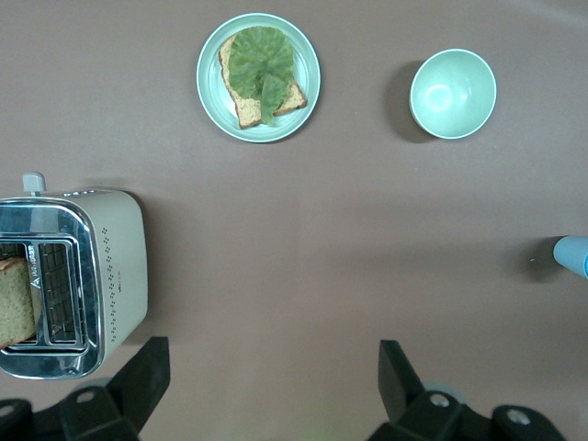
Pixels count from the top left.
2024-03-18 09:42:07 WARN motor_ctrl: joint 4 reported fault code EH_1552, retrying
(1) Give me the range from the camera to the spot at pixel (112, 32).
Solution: 577 millimeters
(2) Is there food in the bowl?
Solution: No, the bowl is empty.
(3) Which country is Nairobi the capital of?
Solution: Nairobi is the capital of Kenya.
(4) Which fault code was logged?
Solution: EH_1552
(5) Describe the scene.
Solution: A plain greyish-brown surface is seen from above, with a silver and white toaster on the left holding a slice of bread. A pale green plate with bread and a green leaf is near the top, with a matching bowl to its right. A light blue object is at the right edge, and dark gripper fingers show at the bottom.
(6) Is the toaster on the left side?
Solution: Yes, at the left edge.
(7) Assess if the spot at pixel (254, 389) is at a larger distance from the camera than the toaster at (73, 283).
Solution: yes
